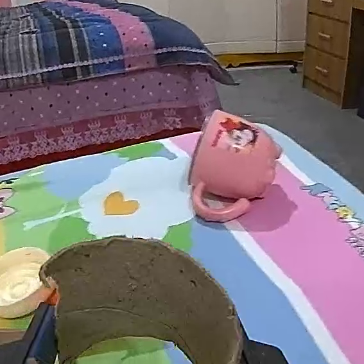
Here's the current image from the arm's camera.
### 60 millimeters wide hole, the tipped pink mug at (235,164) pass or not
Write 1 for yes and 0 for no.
0

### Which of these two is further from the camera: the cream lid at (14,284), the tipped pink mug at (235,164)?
the tipped pink mug

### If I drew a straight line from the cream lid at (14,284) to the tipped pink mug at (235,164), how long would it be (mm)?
208 millimeters

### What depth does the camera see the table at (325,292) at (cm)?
26.7 centimeters

